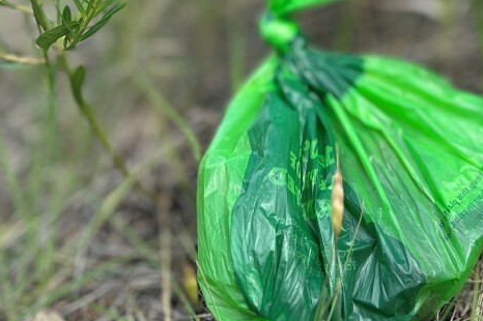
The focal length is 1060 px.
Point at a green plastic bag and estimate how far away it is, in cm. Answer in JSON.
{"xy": [379, 111], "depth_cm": 37.5}
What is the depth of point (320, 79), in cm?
38.0
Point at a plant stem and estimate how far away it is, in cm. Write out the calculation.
Location: (93, 119)
Edges: (58, 57), (130, 181)
Size in pixels = √((130 − 58)² + (181 − 57)²) = 143 px
Actual size ≈ 5.2 cm
Distance from the camera = focal length × actual size / size in pixels = 1060 × 5.2 / 143 = 38.5 cm
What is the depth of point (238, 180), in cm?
34.4
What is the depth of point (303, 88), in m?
0.378
